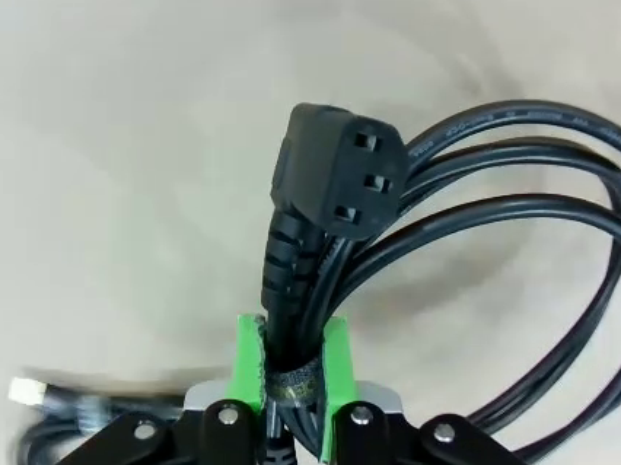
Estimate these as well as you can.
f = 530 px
[INFO] the chunky plug at (341,166) range from camera: 0.097 m
[INFO] camera-to-spot at (194,22) distance: 0.169 m
[INFO] closer: the spot at (331,394) or the spot at (317,32): the spot at (331,394)
[INFO] measured distance the chunky plug at (341,166) to the spot at (502,162): 0.063 m
